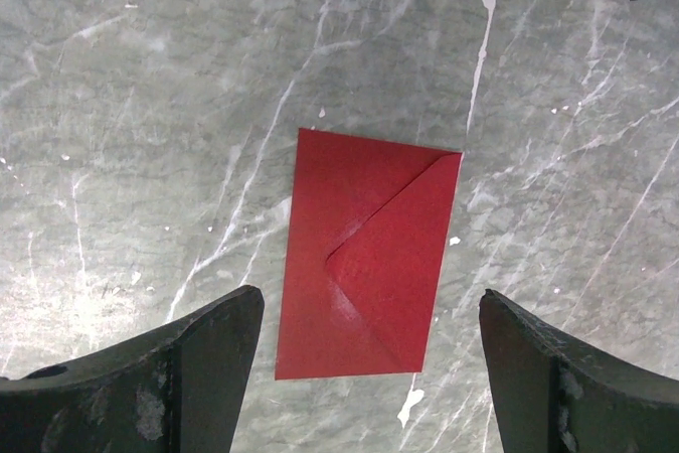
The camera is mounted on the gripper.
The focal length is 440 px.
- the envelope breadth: 11 cm
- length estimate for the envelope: 16 cm
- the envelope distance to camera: 29 cm
